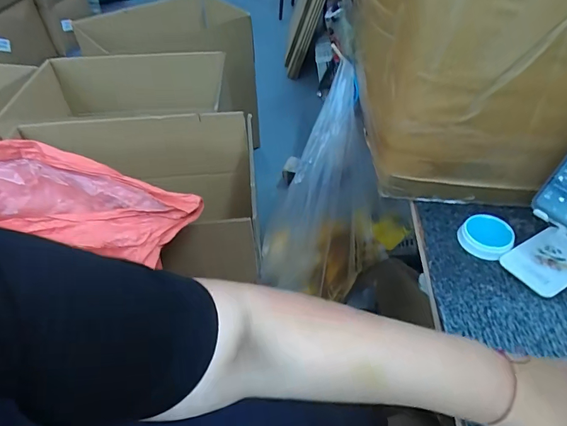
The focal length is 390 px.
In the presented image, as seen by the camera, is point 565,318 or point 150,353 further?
point 565,318

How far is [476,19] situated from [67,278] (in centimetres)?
43.6

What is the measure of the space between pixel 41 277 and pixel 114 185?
34.1 cm

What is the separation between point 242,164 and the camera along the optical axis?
1.008m

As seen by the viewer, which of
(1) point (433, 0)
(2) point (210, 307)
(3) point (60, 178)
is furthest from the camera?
(3) point (60, 178)

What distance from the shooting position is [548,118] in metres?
0.428

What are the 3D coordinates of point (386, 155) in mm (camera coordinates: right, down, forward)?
(142, -78, 541)

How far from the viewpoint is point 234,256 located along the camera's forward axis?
68.7 centimetres

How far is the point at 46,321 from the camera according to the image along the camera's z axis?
8.74 inches

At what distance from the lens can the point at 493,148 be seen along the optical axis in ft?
1.528

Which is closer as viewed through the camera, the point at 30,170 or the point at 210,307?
the point at 210,307

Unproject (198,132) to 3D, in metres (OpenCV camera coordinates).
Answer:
(-0.211, -0.201, 0.978)

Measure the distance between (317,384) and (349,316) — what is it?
0.065m

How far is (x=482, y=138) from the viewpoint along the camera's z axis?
45.9 centimetres

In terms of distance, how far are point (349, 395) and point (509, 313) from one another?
0.202 meters

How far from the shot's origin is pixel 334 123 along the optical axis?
2.083ft

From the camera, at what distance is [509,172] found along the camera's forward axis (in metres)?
0.485

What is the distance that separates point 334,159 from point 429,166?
0.640ft

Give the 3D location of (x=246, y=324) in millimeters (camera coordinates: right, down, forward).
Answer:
(-32, 94, 332)

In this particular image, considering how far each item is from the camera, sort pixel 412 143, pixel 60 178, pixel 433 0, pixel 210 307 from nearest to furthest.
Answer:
pixel 210 307
pixel 433 0
pixel 412 143
pixel 60 178

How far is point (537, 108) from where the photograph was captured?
42.1cm

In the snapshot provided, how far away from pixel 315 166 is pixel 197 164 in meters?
0.466

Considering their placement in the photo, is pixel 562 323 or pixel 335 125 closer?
pixel 562 323
